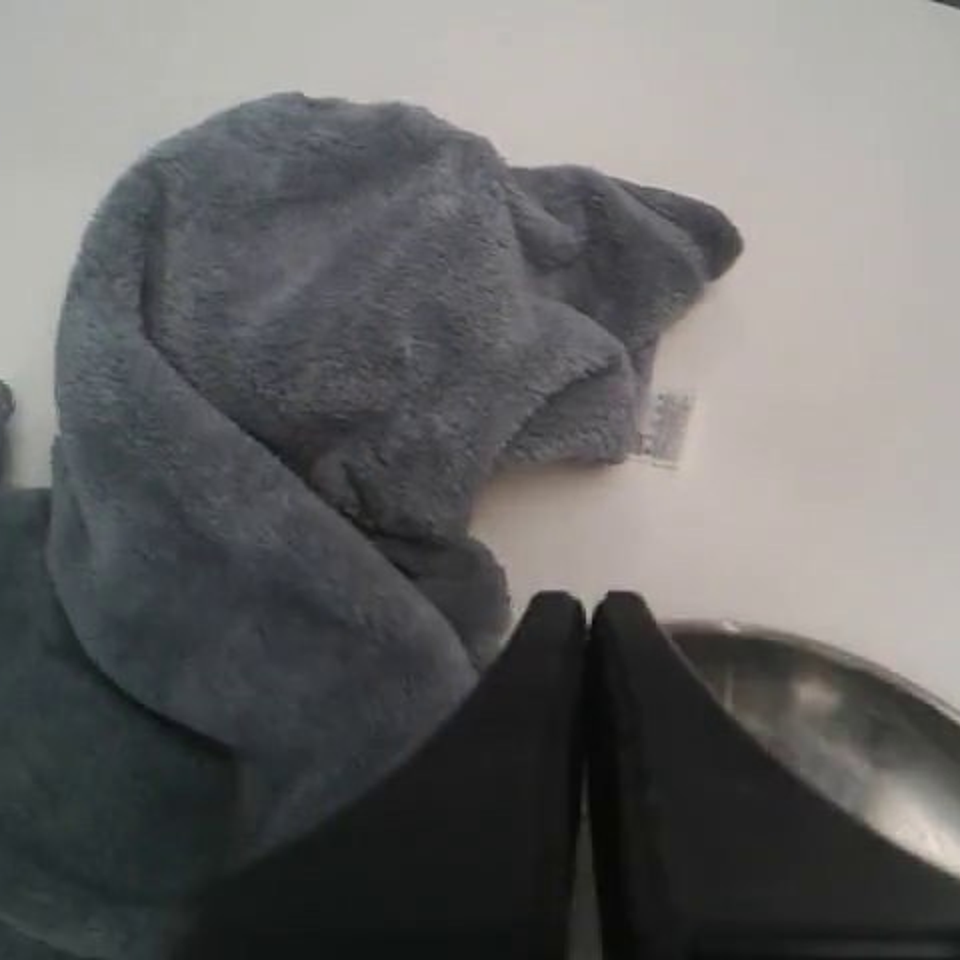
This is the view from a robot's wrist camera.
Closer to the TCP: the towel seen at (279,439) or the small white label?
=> the towel
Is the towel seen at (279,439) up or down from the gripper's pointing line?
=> down
